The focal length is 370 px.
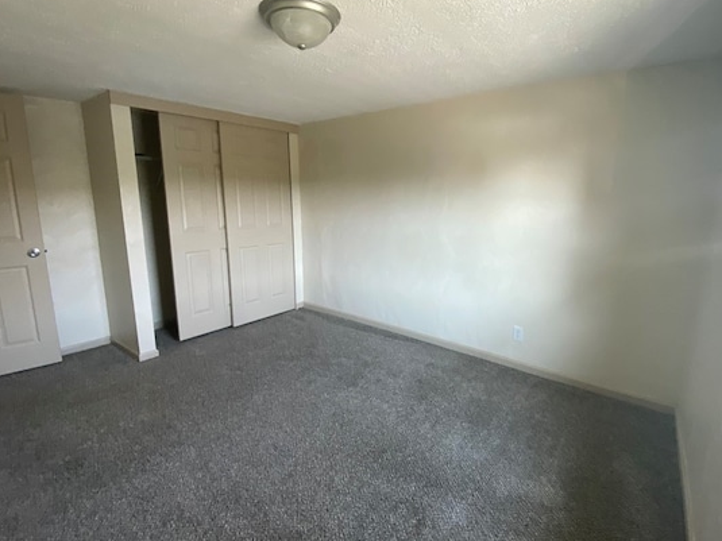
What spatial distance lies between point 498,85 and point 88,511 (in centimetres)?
331

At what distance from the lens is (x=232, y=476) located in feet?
6.11

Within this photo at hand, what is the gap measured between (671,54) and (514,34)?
951 millimetres

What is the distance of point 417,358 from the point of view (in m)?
3.11

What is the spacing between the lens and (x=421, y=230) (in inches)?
128

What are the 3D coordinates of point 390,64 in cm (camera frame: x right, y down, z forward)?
(18, -120, 208)

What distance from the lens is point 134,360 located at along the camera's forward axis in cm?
314

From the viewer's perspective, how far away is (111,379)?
2.84 meters

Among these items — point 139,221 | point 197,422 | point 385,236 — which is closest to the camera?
point 197,422

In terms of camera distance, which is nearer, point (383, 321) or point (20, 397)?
point (20, 397)

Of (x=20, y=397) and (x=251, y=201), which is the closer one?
(x=20, y=397)

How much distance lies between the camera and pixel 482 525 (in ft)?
5.10

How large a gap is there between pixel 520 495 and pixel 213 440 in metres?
1.63

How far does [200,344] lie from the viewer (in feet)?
11.3

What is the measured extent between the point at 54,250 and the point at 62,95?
3.99 ft

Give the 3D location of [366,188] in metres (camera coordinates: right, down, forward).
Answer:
(0.06, -0.82, 3.57)

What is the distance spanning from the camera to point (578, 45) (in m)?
1.77

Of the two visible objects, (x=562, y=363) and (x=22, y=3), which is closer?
(x=22, y=3)

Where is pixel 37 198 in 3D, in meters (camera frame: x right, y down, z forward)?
(-2.46, -0.55, 2.91)

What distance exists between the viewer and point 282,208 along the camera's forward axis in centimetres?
410

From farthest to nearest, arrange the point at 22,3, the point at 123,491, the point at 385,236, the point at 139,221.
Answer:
1. the point at 385,236
2. the point at 139,221
3. the point at 123,491
4. the point at 22,3

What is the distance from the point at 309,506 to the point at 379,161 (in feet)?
9.04

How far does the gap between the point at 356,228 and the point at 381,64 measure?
1835 mm
